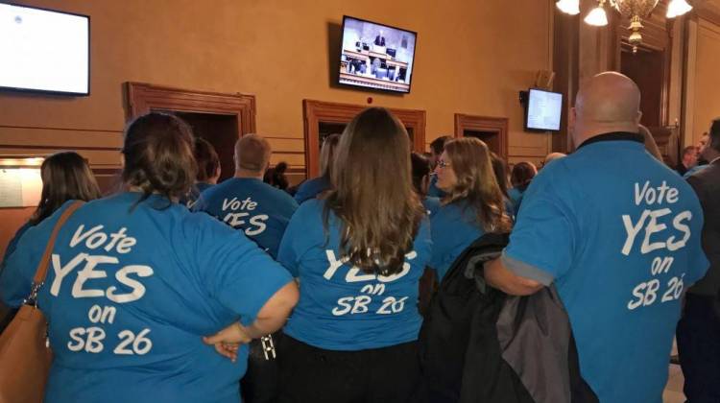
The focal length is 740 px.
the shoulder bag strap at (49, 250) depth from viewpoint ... 198 cm.
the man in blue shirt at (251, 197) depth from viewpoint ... 331 cm.
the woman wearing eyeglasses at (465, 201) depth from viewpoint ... 306 cm.
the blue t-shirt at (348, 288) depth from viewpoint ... 234 cm.
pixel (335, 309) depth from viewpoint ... 235 cm.
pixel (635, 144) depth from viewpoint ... 219 cm.
